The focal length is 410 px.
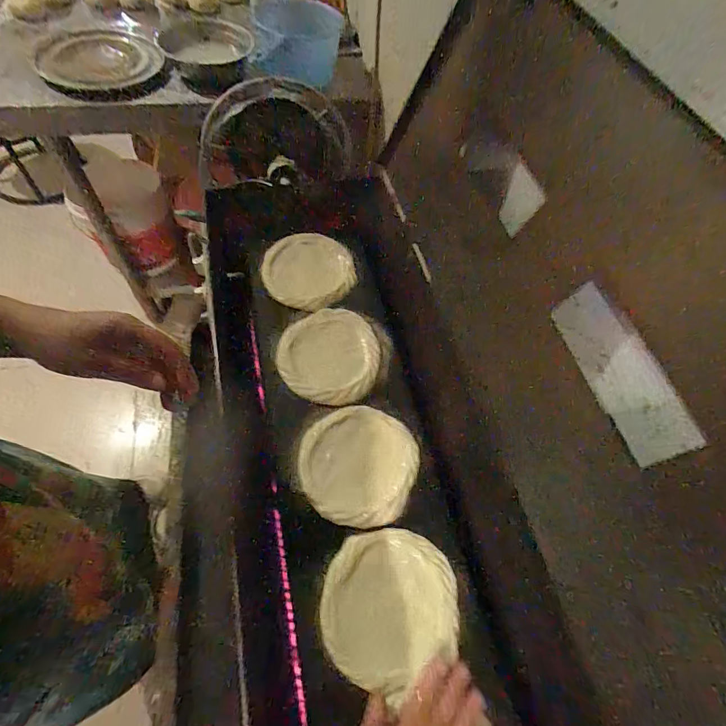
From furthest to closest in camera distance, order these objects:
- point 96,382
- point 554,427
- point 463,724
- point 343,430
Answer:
point 96,382, point 343,430, point 554,427, point 463,724

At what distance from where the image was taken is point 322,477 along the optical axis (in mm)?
474

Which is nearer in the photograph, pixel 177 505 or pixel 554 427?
pixel 554 427

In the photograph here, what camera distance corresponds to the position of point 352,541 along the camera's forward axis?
1.462 feet

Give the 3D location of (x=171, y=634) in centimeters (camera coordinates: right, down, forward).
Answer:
(-27.1, 38.3, 58.3)

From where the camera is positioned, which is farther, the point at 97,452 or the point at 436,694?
the point at 97,452

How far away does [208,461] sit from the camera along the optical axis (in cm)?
68.7

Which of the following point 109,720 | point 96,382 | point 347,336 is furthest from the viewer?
point 96,382

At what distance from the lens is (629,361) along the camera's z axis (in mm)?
402

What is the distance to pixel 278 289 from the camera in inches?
24.37

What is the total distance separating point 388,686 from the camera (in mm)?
379

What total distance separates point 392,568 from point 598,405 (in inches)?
10.74

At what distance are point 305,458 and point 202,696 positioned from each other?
37.6 centimetres

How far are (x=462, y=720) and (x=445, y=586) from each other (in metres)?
0.11

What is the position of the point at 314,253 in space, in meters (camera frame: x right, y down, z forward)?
(-0.079, -0.178, 0.670)

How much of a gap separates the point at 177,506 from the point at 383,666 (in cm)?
41.8

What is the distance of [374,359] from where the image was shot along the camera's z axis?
1.836 feet

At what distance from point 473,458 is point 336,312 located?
0.28 meters

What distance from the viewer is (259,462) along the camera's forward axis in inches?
27.55

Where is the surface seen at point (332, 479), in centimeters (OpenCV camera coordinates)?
(-3.5, 13.3, 47.4)

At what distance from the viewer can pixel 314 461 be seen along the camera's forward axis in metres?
0.48

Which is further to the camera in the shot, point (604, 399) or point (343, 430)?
point (343, 430)

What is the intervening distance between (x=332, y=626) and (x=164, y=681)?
334mm
